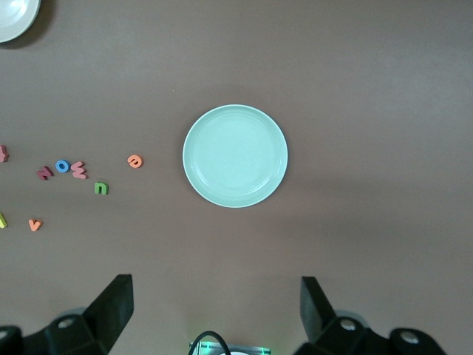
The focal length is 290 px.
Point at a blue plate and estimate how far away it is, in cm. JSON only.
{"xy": [235, 147], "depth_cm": 55.7}
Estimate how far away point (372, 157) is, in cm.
56.7
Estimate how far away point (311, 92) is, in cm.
53.6
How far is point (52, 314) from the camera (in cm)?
66.3
